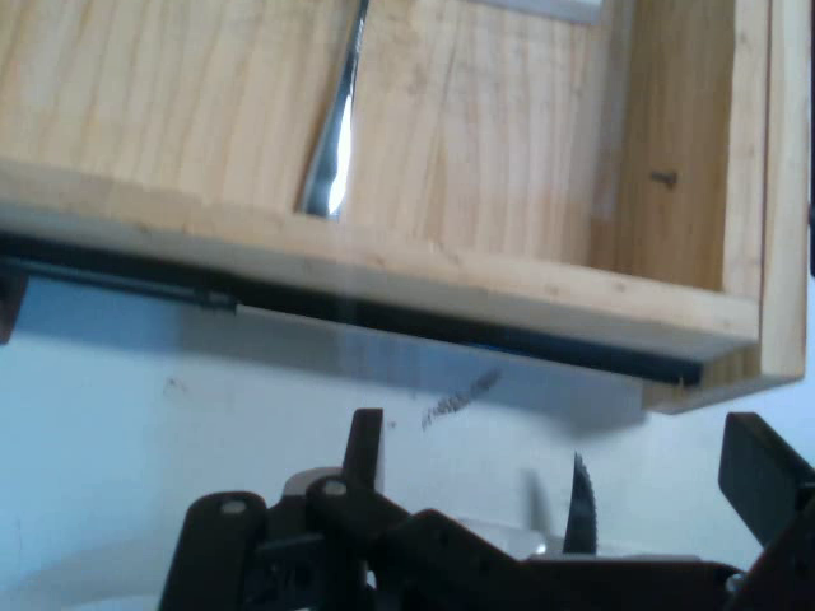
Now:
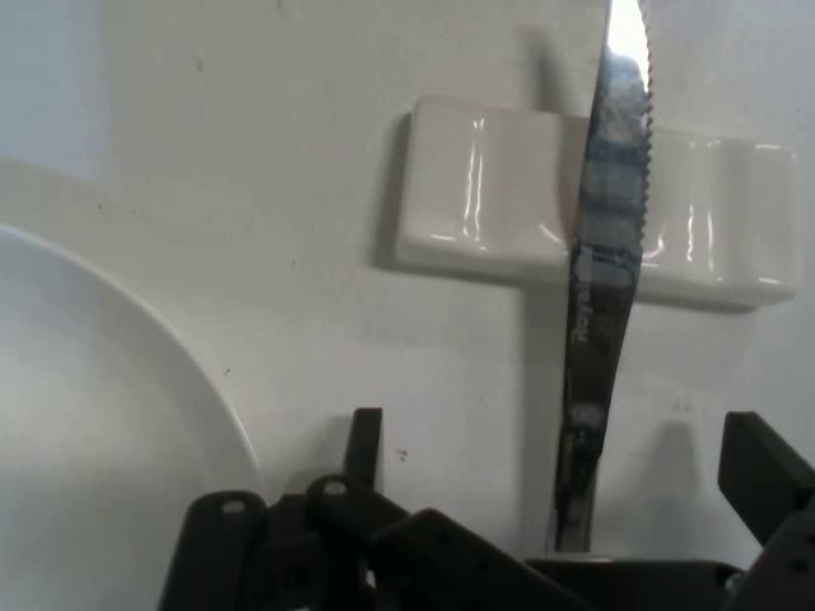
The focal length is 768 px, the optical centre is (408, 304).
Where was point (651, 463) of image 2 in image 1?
out of view
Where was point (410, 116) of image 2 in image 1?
hidden
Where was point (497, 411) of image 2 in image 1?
out of view
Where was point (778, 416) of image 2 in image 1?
out of view
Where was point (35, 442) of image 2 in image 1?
out of view
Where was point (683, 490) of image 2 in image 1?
out of view
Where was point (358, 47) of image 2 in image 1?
[418, 482]
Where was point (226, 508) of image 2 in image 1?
on the gripper
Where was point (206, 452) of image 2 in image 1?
out of view
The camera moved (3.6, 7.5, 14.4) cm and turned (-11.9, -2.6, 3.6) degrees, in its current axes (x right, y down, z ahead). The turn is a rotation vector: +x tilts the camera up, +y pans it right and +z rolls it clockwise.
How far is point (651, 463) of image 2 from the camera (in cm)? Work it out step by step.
In image 1: out of view, so can't triangulate
Depth: about 20.0 cm
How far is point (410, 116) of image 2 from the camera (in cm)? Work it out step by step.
In image 1: hidden, so can't triangulate
Depth: about 20.4 cm
